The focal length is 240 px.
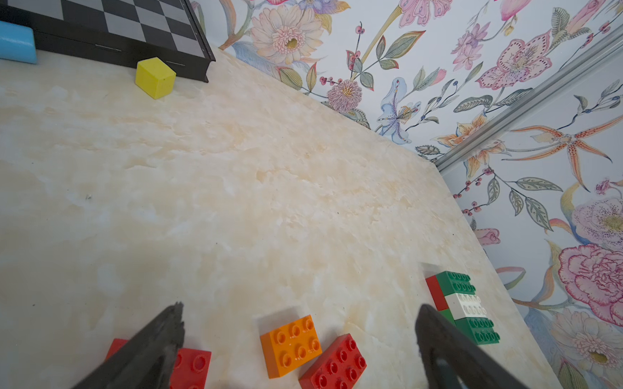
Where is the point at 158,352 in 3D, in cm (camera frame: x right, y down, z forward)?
(-5.1, 4.9, 7.9)

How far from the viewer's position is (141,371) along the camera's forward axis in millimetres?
72

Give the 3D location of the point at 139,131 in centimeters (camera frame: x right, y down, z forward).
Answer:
(-18.8, -6.4, 25.0)

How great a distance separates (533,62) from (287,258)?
760mm

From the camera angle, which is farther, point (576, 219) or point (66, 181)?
point (576, 219)

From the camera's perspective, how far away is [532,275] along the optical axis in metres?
0.625

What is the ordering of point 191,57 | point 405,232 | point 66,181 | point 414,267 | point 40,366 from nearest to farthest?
point 40,366, point 66,181, point 191,57, point 414,267, point 405,232

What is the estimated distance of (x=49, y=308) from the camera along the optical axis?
152 millimetres

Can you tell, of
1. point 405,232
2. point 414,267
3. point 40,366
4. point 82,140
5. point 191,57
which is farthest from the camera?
point 405,232

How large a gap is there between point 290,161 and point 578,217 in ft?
2.248

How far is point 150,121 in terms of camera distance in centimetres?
26.5

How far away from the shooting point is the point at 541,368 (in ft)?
1.622

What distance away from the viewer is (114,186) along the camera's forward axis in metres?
0.210

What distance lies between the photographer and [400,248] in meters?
0.431

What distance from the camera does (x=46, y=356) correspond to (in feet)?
0.465

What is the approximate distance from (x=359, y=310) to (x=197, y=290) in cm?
19.2

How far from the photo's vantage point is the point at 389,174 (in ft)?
1.866

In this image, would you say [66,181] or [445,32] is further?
[445,32]

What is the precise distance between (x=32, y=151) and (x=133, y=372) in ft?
0.753

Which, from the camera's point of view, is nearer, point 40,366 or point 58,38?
point 40,366

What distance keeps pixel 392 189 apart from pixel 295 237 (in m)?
0.310

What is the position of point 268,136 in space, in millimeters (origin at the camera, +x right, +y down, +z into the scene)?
(-69, -88, 378)

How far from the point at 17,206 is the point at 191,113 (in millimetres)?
187
